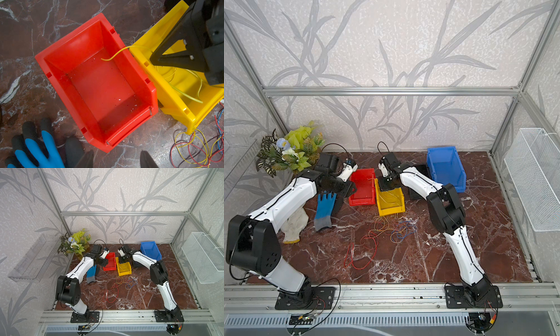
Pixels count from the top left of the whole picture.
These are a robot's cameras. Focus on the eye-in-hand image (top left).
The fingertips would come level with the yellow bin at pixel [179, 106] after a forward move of 3 inches.
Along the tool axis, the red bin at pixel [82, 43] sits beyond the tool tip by 6 inches.
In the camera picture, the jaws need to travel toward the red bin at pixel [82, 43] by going up.
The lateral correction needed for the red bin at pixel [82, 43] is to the left.
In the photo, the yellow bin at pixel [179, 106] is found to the right of the gripper.
